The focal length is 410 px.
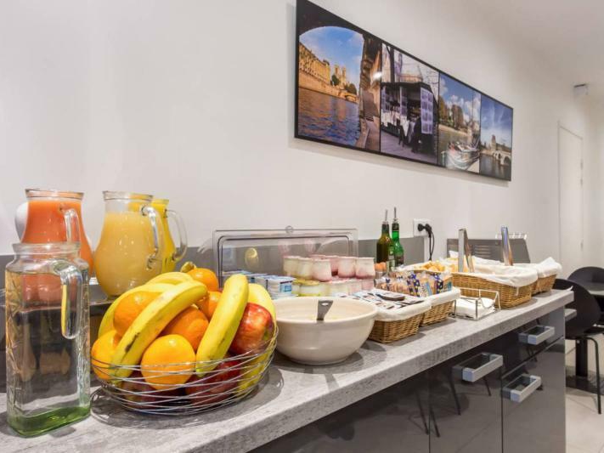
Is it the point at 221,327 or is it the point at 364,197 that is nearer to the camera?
the point at 221,327

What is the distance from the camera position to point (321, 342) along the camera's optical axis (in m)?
0.78

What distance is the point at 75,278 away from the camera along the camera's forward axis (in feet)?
1.92

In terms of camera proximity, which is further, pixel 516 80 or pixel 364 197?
pixel 516 80

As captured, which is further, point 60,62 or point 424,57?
point 424,57

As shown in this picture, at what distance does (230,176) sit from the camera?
1.34 meters

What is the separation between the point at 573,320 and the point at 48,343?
10.6 ft

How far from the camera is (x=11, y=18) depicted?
3.11 ft

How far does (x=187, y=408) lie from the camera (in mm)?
598

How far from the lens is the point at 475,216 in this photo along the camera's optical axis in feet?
8.53

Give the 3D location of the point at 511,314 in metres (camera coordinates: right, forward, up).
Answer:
(0.66, 1.28, -0.28)

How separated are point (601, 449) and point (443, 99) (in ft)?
6.81

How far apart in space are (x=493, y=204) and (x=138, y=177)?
2.44m

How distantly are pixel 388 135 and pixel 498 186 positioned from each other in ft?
4.45

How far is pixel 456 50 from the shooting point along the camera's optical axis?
2429mm

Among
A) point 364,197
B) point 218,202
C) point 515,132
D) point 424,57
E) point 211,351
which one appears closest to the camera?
point 211,351

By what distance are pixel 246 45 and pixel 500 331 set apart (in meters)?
1.22

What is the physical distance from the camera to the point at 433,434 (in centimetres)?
96

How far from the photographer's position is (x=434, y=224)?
225 cm

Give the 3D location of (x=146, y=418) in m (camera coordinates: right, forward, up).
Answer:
(-0.23, 0.60, -0.28)

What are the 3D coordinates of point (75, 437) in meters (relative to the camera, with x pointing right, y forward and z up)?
(-0.30, 0.55, -0.28)

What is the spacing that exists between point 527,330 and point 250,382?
1.13 m

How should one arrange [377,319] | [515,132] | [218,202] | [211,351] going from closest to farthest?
[211,351]
[377,319]
[218,202]
[515,132]
